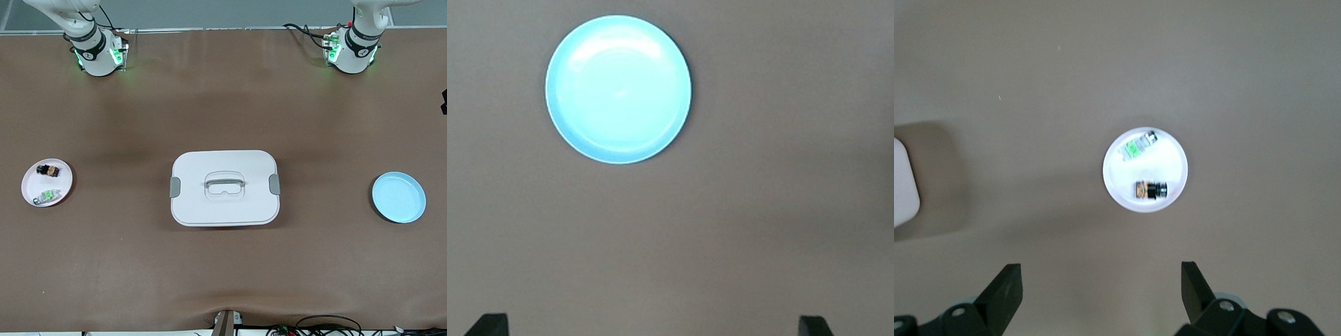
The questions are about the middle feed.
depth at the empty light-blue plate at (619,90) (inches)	24.7
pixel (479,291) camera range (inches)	27.5
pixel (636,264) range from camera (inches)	26.5
